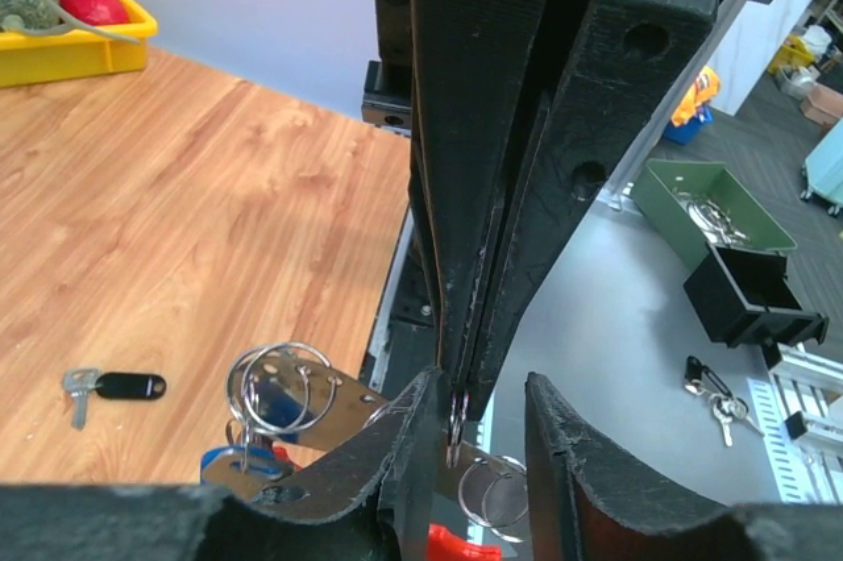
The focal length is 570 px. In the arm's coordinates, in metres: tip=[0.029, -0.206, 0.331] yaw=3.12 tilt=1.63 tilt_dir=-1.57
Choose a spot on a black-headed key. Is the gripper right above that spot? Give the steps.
Black-headed key: at (117, 385)
Where the gripper would land: (479, 382)
Error right in the image: about -0.194 m
Error up in the image: about 0.169 m
Image right, in the arm's axes = (cos(yaw), sin(yaw)) = (cos(3.12), sin(3.12)) = (-1.000, 0.022)
Image up, in the arm's axes = (-sin(yaw), cos(yaw)) = (-0.022, -1.000)
Move = error right * image right + error up * image up = -0.194 * (-1.000, 0.022) + 0.169 * (-0.022, -1.000) = (0.190, -0.173) m
New position = tip + move = (0.029, -0.206) + (0.190, -0.173) = (0.219, -0.379) m
Length of the move = sqrt(0.190^2 + (-0.173)^2) = 0.257 m
Lined up (within 0.02 m)? 0.257 >= 0.02, so no
